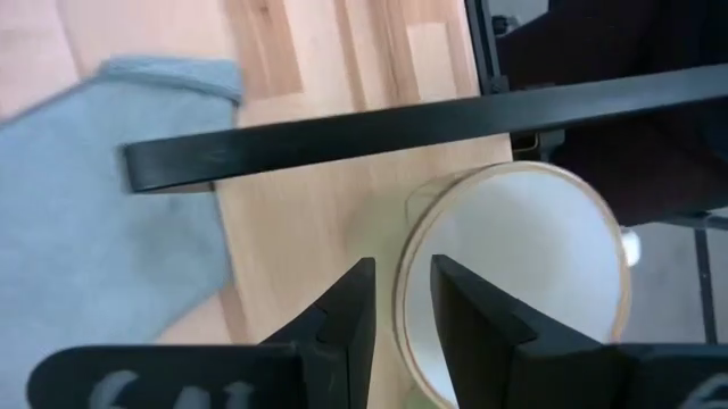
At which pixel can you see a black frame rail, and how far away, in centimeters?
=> (398, 119), 10 cm
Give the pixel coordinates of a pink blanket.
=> This photo doesn't show any pink blanket.
